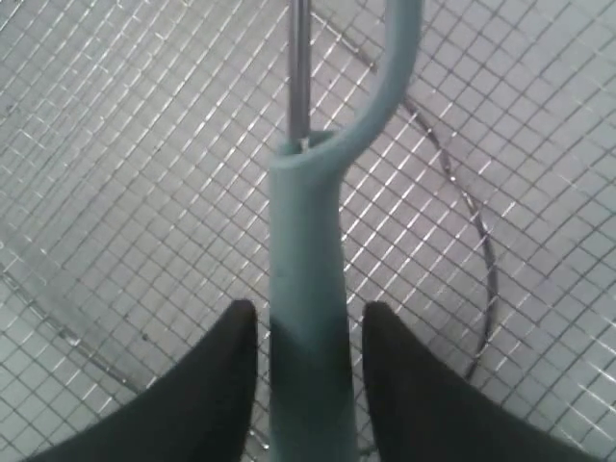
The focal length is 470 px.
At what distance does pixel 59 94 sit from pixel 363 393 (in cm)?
13.8

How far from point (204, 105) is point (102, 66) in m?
0.037

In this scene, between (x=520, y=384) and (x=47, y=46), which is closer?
(x=520, y=384)

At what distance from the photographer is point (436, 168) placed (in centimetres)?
14.7

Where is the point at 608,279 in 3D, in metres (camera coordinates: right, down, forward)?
(0.077, 0.018, 0.122)

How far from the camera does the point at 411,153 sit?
148 millimetres

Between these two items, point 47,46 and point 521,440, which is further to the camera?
point 47,46

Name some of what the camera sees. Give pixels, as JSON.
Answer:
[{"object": "pale teal-green Y-style peeler", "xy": [305, 242]}]

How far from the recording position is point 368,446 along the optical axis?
14.5 centimetres

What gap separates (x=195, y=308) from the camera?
0.153 m

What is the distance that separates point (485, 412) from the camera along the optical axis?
71mm

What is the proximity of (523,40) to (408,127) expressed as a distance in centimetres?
3.8

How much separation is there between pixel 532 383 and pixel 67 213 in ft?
0.499

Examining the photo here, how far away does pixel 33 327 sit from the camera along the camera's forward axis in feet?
0.503

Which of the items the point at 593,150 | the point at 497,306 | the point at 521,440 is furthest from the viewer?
the point at 497,306

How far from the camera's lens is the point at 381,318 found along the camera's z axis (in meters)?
0.105

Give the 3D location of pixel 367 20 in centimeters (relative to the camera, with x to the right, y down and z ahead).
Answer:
(1.9, -5.9, 14.9)

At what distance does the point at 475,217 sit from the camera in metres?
0.145
